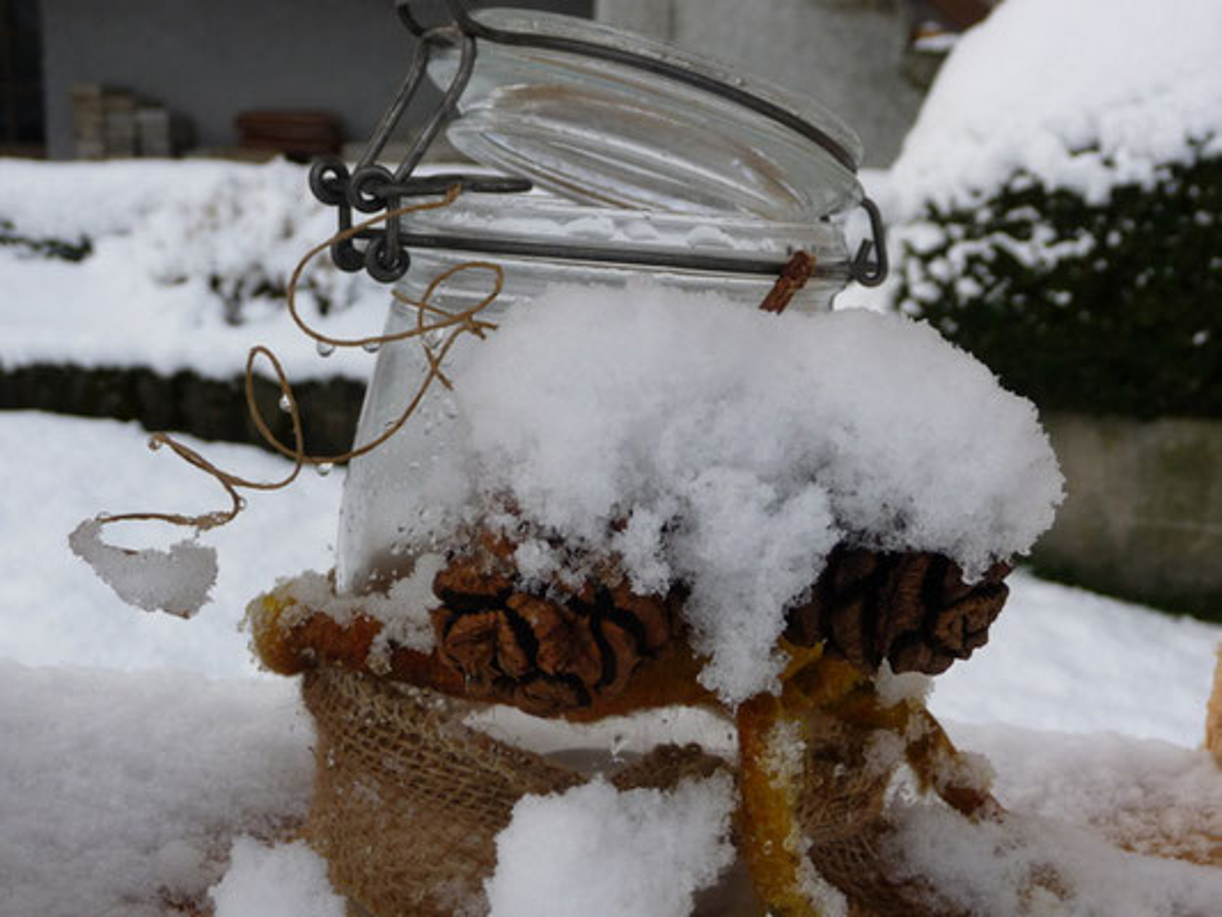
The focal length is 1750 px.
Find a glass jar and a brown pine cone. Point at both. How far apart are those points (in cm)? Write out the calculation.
Glass jar: at (608, 230), depth ~ 37.9 cm
Brown pine cone: at (542, 636), depth ~ 33.7 cm
Difference across the image ~ 8.5 cm
Depth difference = 37.9 - 33.7 = 4.2 cm
Distance = sqrt(difference across the image**2 + depth difference**2) = sqrt(8.5**2 + 4.2**2) = 9.5 cm
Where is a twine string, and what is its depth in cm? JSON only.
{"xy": [335, 342], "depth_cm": 37.6}
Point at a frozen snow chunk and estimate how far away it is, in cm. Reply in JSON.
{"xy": [150, 571], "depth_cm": 37.6}
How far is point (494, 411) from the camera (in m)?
0.344
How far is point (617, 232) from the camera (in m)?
0.379
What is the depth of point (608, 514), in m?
0.338
